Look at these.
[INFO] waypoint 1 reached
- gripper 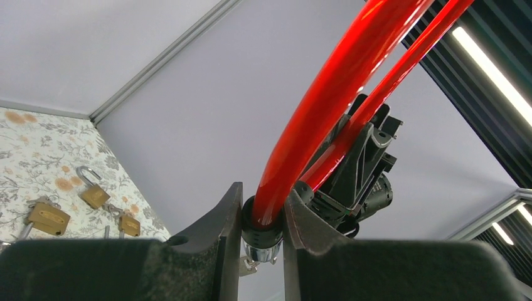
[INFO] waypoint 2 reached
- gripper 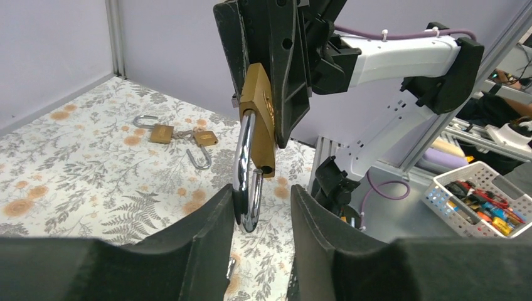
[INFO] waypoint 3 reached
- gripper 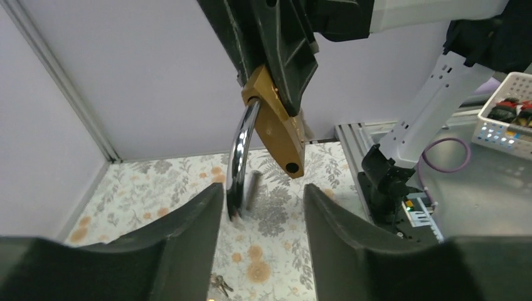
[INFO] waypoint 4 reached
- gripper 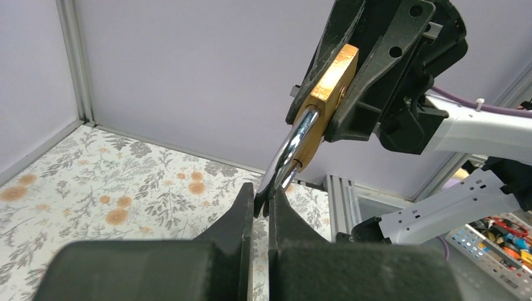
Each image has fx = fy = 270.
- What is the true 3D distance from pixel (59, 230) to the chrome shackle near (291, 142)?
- 56.0 cm
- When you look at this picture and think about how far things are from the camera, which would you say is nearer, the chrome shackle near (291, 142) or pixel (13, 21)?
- The chrome shackle near (291, 142)
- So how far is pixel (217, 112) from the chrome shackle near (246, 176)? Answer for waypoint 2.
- 83.8 cm
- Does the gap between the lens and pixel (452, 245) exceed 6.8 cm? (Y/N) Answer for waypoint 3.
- N
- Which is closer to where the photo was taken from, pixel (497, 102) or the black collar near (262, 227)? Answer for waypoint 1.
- The black collar near (262, 227)
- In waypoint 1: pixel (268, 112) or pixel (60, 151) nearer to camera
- Pixel (60, 151)
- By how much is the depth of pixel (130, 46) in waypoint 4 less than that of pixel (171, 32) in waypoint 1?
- 20.2 cm
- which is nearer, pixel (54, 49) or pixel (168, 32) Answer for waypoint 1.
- Pixel (54, 49)
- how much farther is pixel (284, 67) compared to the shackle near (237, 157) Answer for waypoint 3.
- 6.5 cm
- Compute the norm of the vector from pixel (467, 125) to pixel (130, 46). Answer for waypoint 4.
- 70.5 cm
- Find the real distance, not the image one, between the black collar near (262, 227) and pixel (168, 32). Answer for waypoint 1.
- 89.8 cm
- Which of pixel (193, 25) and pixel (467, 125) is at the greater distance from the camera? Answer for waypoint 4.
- Pixel (193, 25)
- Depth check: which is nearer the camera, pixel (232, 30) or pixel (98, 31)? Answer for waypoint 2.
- Pixel (232, 30)
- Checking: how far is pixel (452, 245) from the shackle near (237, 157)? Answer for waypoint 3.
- 9.1 cm
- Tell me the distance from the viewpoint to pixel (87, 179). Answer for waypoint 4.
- 60.0 cm
